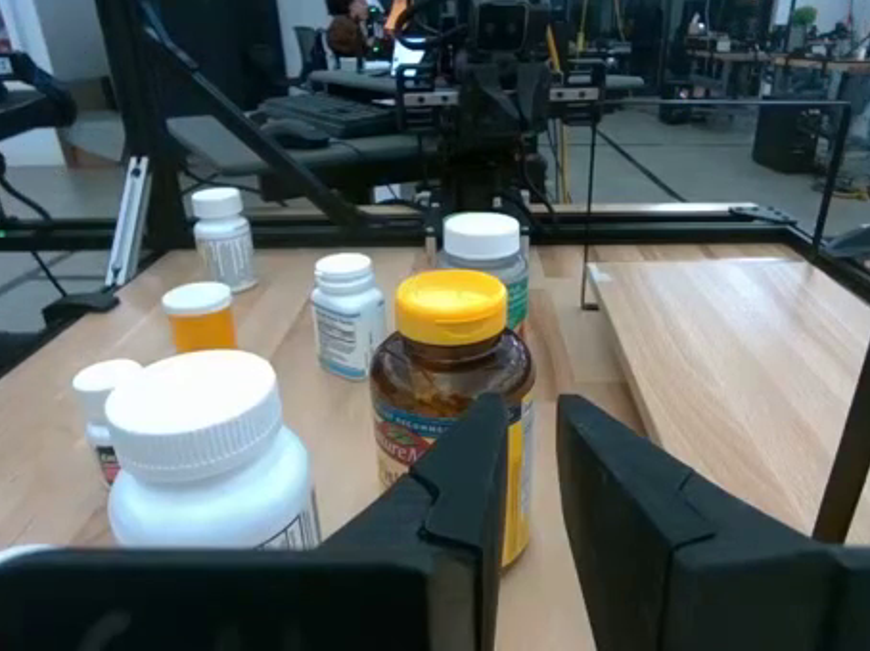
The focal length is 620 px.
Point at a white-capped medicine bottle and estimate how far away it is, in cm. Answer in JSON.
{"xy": [211, 489], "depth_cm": 19.0}
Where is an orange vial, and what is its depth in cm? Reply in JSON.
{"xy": [200, 299], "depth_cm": 42.7}
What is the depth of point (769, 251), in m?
0.700
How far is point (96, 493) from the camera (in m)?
0.354
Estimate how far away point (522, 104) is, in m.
0.497
